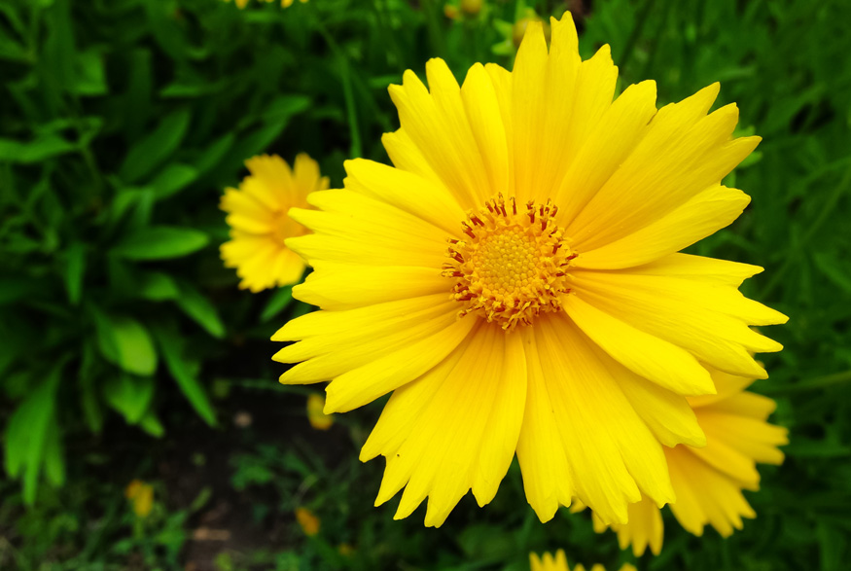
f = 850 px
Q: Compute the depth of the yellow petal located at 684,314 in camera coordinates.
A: I'd estimate 9.0cm.
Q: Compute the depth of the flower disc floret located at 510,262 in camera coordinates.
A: I'd estimate 10.0cm.
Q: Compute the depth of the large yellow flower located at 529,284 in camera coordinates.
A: I'd estimate 9.8cm.
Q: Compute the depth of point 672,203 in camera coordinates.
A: I'd estimate 9.4cm.
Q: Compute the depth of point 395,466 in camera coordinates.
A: I'd estimate 9.5cm.
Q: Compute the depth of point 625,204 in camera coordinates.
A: I'd estimate 9.7cm.
